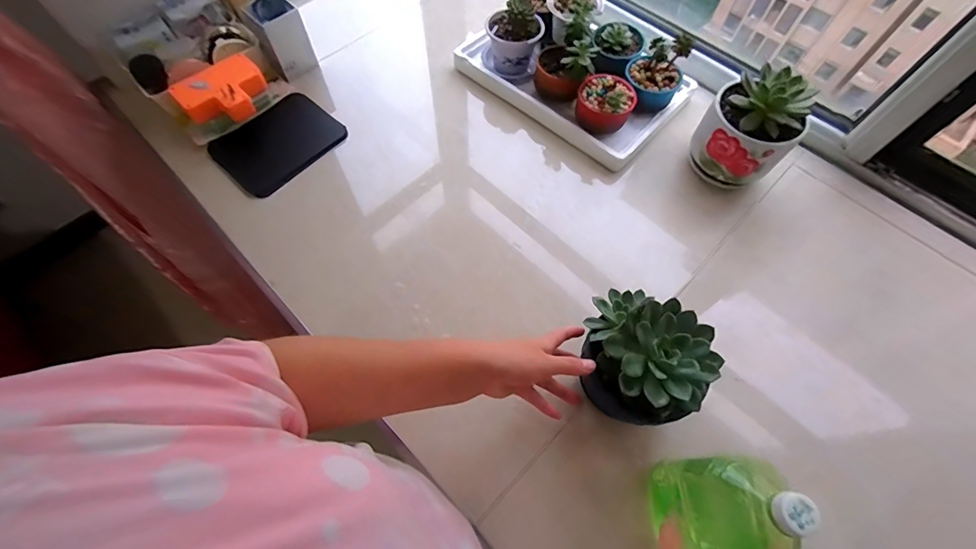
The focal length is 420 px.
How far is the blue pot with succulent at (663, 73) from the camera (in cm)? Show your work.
Opposite edges: (637, 96), (693, 40)
Physical size ≈ 13.9 cm
Size in the image = √((693 − 637)² + (96 − 40)²) = 79 px
Distance = focal length × physical size / size in the image = 420 × 13.9 / 79 = 73.9 cm
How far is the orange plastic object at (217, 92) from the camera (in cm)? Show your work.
Opposite edges: (185, 113), (263, 73)
Physical size ≈ 15.4 cm
Size in the image = √((263 − 185)² + (113 − 73)²) = 88 px
Distance = focal length × physical size / size in the image = 420 × 15.4 / 88 = 73.5 cm
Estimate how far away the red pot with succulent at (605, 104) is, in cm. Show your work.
Opposite edges: (574, 104), (636, 104)
Physical size ≈ 10.8 cm
Size in the image = 636 − 574 = 62 px
Distance = focal length × physical size / size in the image = 420 × 10.8 / 62 = 73.2 cm
